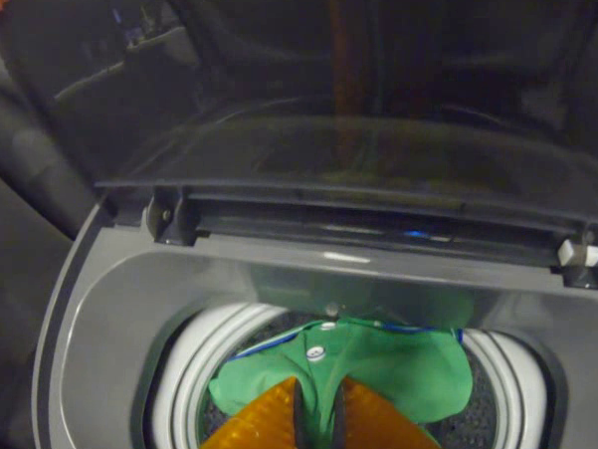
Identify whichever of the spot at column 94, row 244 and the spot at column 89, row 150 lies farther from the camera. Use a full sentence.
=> From the camera's viewpoint, the farther of the spot at column 94, row 244 and the spot at column 89, row 150 is the spot at column 94, row 244.
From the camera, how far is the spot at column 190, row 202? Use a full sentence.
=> The distance between the lens and the spot at column 190, row 202 is 7.2 inches.
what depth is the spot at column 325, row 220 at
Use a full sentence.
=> The spot at column 325, row 220 is at a depth of 6.4 inches.
